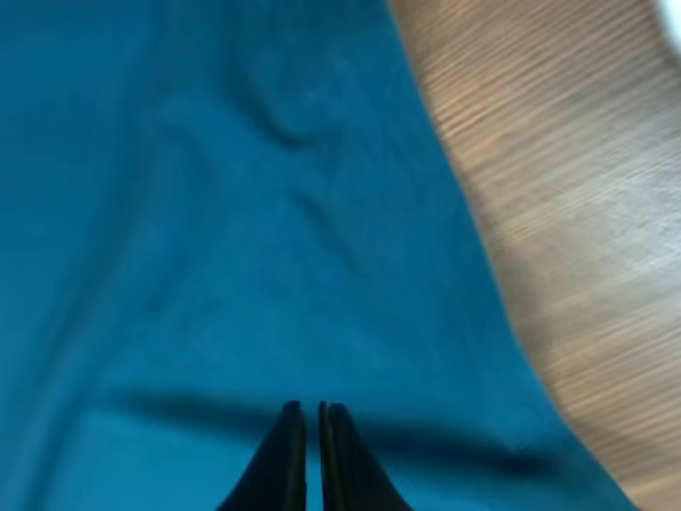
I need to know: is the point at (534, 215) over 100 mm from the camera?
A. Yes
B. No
A
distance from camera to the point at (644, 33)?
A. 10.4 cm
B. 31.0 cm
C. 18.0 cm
C
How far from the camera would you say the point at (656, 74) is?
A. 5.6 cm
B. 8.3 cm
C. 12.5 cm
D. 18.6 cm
D
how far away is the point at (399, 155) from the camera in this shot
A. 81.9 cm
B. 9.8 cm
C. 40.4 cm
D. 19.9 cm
D
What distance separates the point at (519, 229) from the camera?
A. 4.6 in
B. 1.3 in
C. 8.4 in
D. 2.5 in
C
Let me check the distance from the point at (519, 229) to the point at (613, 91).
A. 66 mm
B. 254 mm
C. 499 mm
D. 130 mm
A
